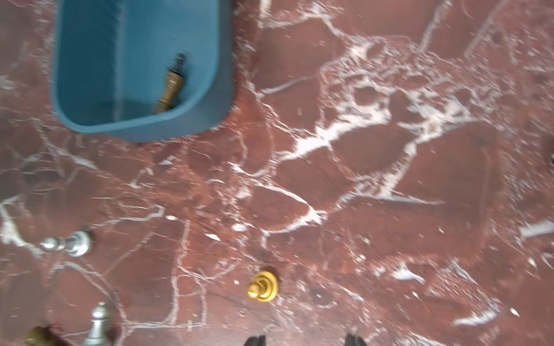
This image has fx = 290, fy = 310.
[request] what depth is the spot at (275, 5) at
[reply] approx. 32.7 cm
[request] How far from the camera would you say the spot at (525, 67) is?
[reply] approx. 24.5 cm
[request] Give me the depth of the spot at (90, 307).
[reply] approx. 30.5 cm
[request] Determine whether the spot at (496, 33) or the spot at (180, 62) is closer to the camera.
[reply] the spot at (496, 33)
[request] Give me the range from the camera to the spot at (246, 156).
[reply] approx. 29.7 cm
[request] Along the viewing direction, how far away is the spot at (489, 108)?
[reply] approx. 24.6 cm
[request] Estimate, in the real 3D scene, the distance from the spot at (180, 62) to the spot at (246, 156).
[reply] approx. 12.4 cm
